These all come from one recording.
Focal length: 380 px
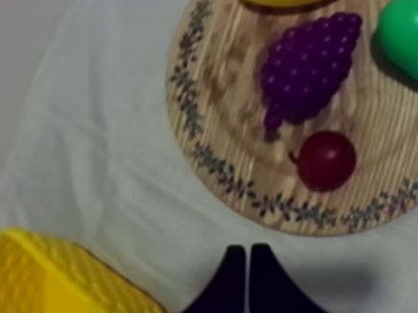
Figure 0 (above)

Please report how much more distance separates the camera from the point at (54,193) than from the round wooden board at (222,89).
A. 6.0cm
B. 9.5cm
B.
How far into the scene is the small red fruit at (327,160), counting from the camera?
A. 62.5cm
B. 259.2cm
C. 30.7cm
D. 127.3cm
C.
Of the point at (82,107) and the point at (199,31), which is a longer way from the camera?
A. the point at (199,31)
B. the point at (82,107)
B.
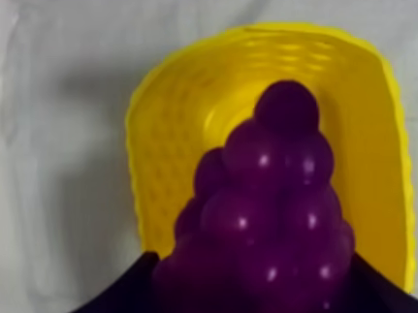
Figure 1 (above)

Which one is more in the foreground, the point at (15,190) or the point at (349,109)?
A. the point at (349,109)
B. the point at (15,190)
A.
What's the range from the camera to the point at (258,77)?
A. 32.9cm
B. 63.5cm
A.
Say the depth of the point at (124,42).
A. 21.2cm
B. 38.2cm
B.
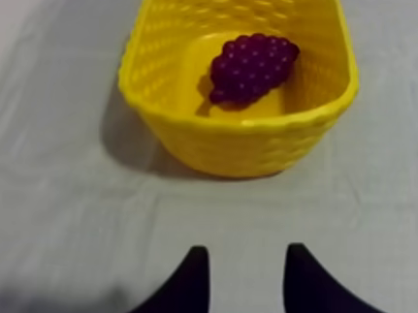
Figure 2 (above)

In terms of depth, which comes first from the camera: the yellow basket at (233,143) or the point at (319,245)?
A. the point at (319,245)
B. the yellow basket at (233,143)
B.
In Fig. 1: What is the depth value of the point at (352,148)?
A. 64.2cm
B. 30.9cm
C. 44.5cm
B.
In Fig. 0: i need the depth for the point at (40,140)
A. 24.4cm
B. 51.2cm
B.
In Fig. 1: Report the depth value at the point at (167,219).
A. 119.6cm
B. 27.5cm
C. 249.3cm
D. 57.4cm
B.
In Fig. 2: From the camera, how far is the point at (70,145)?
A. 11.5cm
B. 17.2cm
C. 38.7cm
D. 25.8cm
C.
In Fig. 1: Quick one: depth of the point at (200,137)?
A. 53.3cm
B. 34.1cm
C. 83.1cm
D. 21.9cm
B.
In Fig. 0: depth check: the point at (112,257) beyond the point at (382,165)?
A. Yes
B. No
A.
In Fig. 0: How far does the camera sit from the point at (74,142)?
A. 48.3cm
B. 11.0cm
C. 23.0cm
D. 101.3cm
A.
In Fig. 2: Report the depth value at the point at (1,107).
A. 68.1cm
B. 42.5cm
B.
